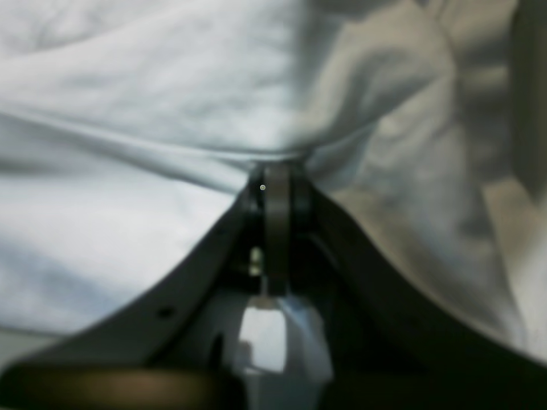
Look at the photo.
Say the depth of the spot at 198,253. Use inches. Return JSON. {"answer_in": 3.1}
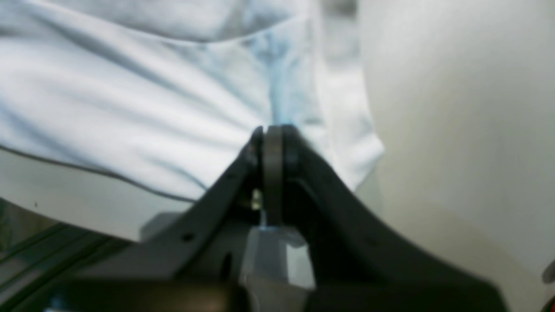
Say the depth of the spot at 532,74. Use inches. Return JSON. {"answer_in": 4.6}
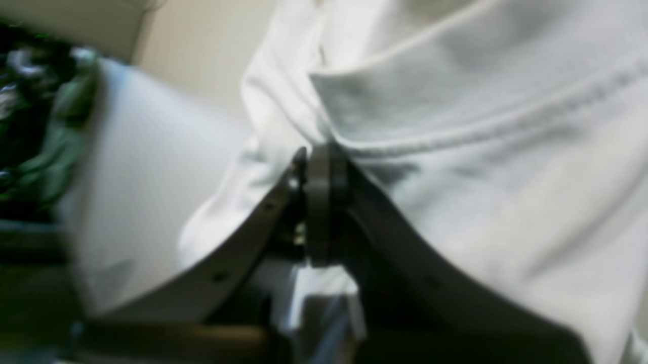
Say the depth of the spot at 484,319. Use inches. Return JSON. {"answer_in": 1.9}
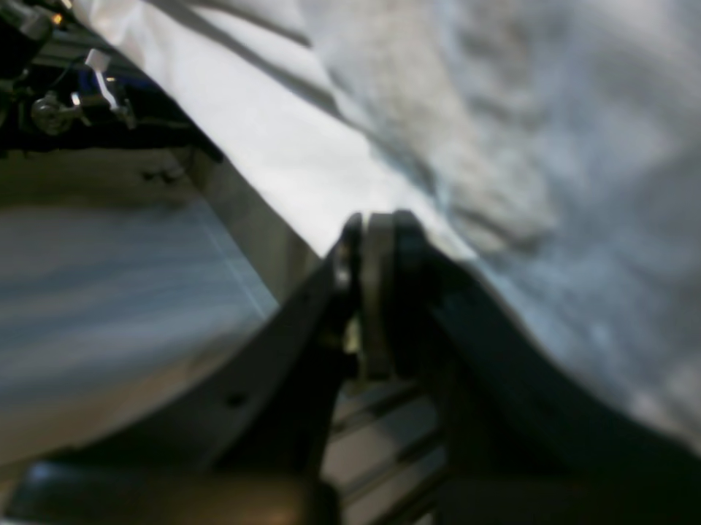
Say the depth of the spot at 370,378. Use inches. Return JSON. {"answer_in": 3.9}
